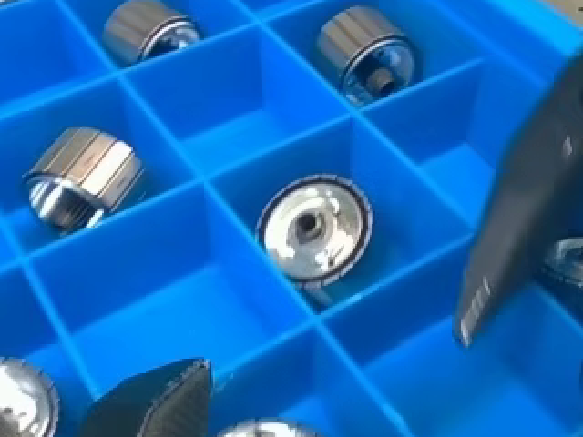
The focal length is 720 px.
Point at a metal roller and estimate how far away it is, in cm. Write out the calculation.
Position in the image: (88, 173)
Edge pixels: (36, 214), (124, 143)
Span in pixels = √((124 − 36)² + (214 − 143)²) = 113 px
True span ≈ 3.5 cm
Depth = focal length × true span / span in pixels = 720 × 3.5 / 113 = 22.3 cm
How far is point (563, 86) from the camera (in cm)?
15.5
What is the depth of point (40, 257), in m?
0.184
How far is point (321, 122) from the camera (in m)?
0.235
